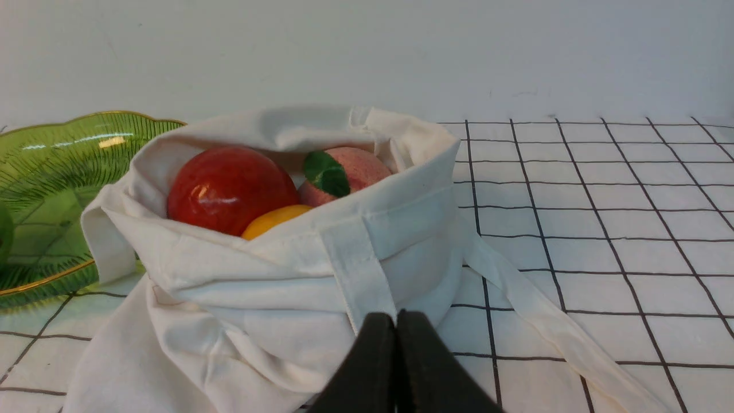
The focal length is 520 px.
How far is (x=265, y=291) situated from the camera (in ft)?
0.849

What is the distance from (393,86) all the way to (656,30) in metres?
0.268

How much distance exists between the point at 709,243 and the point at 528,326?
18.1 centimetres

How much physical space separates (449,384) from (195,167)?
267mm

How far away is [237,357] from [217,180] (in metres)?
0.101

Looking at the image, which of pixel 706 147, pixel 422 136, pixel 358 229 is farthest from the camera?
pixel 706 147

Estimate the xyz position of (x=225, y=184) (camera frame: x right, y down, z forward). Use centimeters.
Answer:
(-8.2, -1.6, 30.2)

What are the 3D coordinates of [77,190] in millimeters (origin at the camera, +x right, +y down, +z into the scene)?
(-259, -20, 467)

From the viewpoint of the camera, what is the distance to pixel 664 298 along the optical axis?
35.1cm

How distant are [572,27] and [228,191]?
400 mm

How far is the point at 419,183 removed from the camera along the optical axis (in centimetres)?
26.6

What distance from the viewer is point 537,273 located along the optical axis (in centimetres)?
37.3

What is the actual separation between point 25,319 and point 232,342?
14.8cm

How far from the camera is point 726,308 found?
1.123ft

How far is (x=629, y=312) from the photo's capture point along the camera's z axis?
0.340m

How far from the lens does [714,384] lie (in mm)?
295

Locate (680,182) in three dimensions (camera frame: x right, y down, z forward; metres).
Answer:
(0.285, -0.027, 0.473)

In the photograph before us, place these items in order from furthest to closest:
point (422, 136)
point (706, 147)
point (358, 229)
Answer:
point (706, 147)
point (422, 136)
point (358, 229)

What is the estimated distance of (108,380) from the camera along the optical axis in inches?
10.88

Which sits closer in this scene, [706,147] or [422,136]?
[422,136]

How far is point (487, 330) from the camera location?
0.327 metres

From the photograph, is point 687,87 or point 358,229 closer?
point 358,229

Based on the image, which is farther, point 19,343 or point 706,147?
point 706,147
